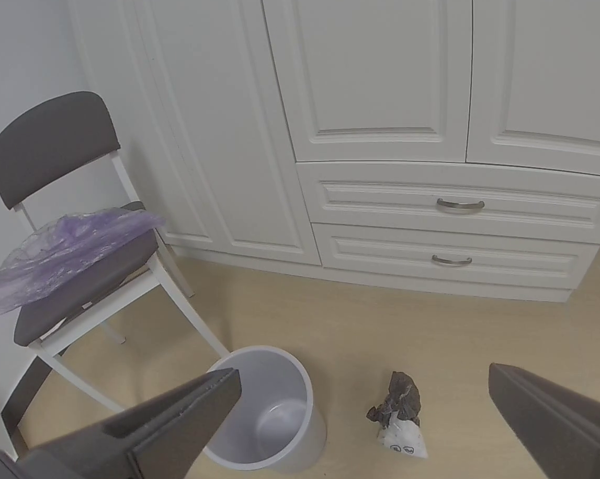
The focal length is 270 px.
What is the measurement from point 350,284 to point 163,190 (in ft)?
2.503

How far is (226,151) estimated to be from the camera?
29.08 inches

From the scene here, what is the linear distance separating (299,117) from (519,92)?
0.458m

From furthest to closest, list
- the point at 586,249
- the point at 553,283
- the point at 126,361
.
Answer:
the point at 126,361 → the point at 553,283 → the point at 586,249

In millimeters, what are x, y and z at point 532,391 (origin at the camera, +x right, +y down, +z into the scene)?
(66, 47, 55)

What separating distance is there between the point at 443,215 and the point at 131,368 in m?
1.085

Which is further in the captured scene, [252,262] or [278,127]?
[252,262]

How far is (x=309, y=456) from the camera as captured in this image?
0.453 m

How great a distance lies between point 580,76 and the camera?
0.267 metres

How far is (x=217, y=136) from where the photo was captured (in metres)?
0.719

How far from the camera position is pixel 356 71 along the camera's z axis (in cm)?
46.9

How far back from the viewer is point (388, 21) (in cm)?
38.4

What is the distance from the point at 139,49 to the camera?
2.085ft

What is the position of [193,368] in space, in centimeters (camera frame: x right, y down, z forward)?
(-34.1, 39.0, 78.5)

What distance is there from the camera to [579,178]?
0.365 metres

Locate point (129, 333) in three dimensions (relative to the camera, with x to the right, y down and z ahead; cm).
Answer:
(-67.1, 35.3, 96.5)

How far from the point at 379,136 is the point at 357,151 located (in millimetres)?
62

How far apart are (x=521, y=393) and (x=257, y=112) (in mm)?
686

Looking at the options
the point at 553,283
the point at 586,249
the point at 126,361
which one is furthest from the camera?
the point at 126,361

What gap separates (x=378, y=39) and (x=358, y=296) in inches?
27.91

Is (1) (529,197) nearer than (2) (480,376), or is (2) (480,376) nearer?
(1) (529,197)

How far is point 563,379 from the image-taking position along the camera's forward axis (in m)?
0.428

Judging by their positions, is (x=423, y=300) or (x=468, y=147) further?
(x=423, y=300)
